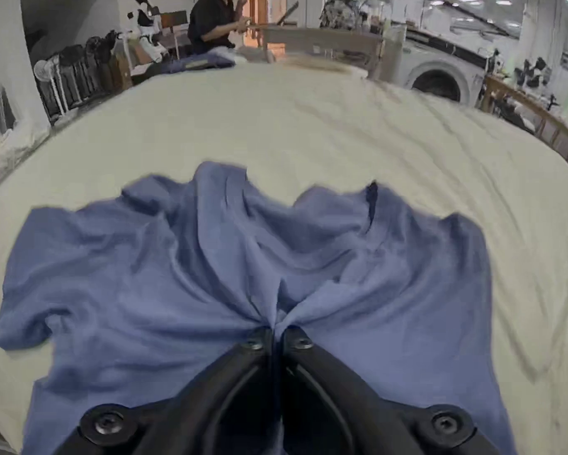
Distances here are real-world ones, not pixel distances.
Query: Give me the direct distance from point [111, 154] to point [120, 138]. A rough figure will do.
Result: 6 centimetres
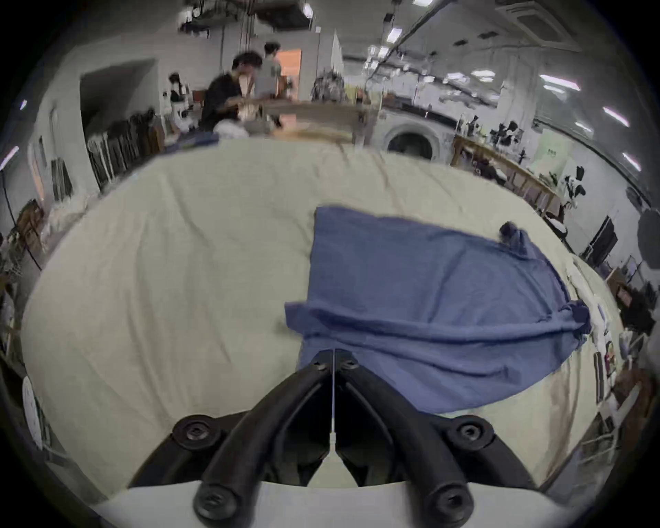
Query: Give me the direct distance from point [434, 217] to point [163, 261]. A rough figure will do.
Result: 50 centimetres
